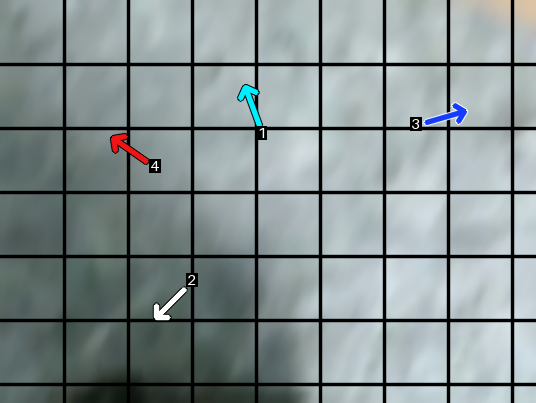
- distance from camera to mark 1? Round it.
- 5 inches.
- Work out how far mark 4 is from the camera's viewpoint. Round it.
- 5 inches.
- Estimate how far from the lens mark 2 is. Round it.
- 5 inches.
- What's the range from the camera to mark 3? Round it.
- 5 inches.
